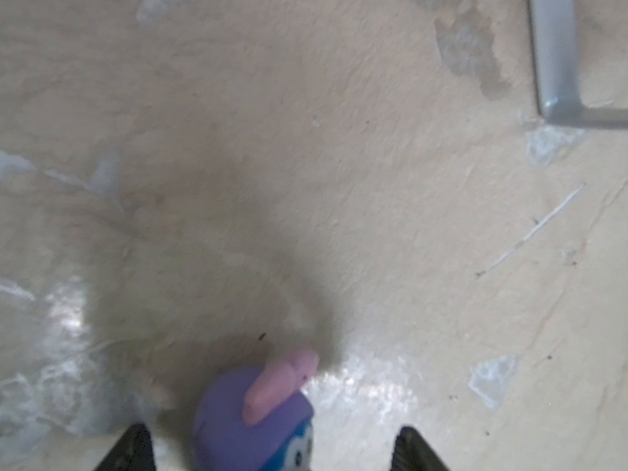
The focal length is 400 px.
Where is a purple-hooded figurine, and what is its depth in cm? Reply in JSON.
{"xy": [255, 409], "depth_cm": 8.0}
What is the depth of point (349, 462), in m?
0.120
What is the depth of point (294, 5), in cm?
9.2
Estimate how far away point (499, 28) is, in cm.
10.3
